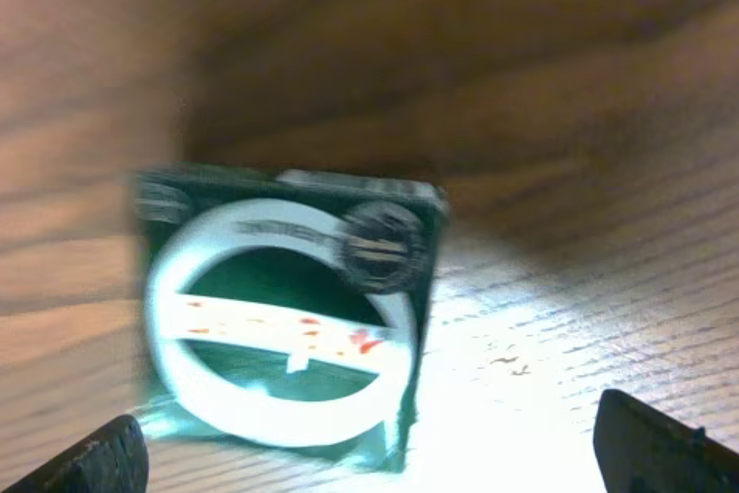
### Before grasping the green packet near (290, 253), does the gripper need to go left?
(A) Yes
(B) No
A

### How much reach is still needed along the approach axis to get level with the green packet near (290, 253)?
0.020 m

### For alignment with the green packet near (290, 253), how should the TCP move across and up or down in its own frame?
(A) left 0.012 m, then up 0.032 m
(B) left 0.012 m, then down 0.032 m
A

